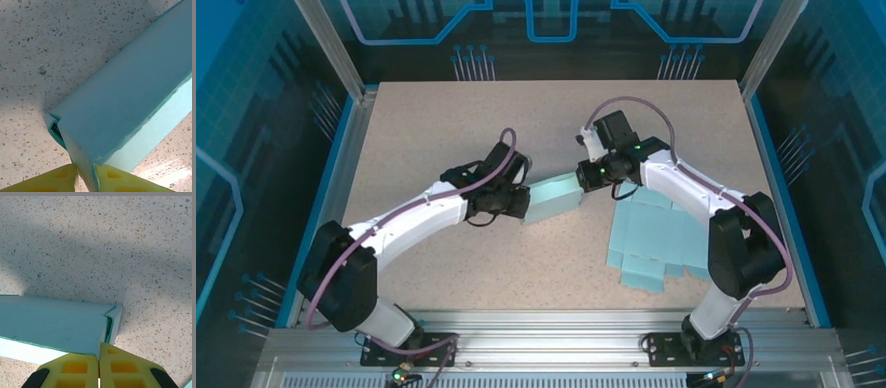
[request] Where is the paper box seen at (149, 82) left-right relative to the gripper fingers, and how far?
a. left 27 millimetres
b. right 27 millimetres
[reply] b. right 27 millimetres
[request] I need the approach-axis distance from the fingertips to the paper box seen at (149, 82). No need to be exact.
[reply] 18 millimetres
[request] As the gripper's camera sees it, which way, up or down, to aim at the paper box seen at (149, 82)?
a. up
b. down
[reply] a. up
